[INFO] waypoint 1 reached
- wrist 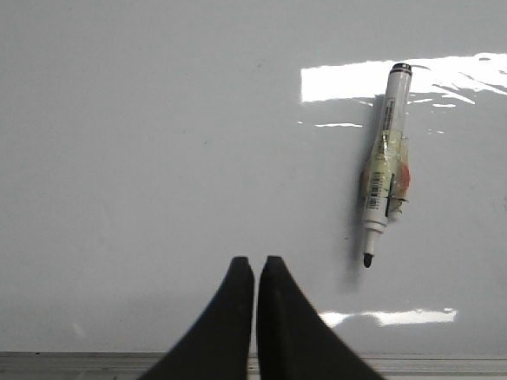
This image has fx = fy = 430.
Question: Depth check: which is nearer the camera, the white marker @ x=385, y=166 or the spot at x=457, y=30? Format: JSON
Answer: {"answer": "white marker @ x=385, y=166"}

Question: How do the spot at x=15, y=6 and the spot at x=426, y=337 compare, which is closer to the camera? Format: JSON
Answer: {"answer": "spot at x=426, y=337"}

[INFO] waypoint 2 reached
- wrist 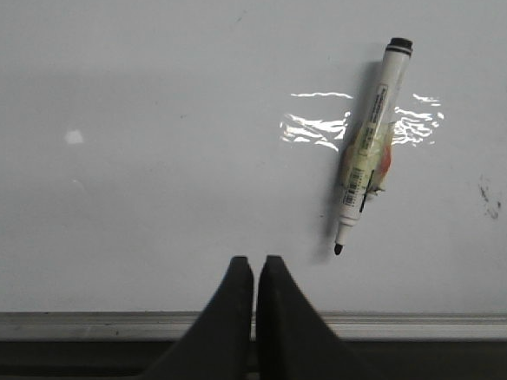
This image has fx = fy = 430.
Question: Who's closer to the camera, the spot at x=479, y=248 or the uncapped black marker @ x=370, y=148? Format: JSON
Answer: {"answer": "uncapped black marker @ x=370, y=148"}

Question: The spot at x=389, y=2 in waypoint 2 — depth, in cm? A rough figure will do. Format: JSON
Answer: {"answer_cm": 26}

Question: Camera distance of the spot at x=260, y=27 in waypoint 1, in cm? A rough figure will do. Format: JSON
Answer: {"answer_cm": 32}

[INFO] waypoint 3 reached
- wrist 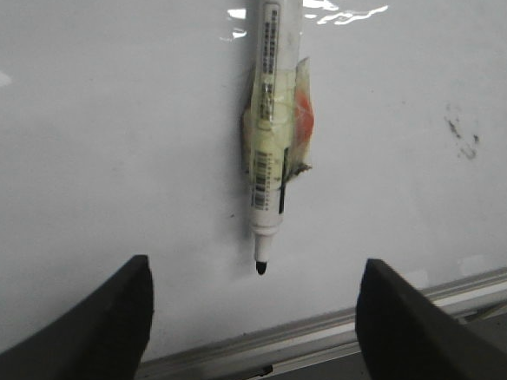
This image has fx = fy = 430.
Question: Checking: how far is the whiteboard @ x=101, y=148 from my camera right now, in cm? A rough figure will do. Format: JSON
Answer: {"answer_cm": 17}

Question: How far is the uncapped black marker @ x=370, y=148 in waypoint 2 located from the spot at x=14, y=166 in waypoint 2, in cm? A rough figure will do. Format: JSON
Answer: {"answer_cm": 22}

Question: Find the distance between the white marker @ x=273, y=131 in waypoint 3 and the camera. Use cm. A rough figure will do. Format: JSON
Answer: {"answer_cm": 15}

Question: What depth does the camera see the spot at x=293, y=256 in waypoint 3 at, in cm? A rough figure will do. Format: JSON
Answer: {"answer_cm": 21}

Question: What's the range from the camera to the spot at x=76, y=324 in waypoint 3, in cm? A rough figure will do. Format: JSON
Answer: {"answer_cm": 8}

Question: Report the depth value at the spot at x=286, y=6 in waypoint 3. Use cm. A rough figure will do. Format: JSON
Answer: {"answer_cm": 14}

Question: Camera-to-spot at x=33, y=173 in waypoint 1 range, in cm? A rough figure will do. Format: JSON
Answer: {"answer_cm": 29}

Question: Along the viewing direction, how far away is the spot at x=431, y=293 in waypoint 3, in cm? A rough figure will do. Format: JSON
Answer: {"answer_cm": 23}

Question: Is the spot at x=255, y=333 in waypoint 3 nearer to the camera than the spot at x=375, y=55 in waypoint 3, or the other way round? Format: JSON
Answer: {"answer": "spot at x=375, y=55 in waypoint 3"}

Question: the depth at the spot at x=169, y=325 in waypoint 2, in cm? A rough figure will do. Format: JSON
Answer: {"answer_cm": 29}

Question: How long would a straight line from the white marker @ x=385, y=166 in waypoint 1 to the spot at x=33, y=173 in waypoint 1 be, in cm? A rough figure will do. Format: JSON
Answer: {"answer_cm": 23}

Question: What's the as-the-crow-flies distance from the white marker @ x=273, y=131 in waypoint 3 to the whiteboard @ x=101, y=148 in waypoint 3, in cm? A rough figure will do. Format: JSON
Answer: {"answer_cm": 7}

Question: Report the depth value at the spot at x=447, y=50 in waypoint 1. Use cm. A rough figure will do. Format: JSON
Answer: {"answer_cm": 31}

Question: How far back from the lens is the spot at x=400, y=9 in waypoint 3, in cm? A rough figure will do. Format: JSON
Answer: {"answer_cm": 17}

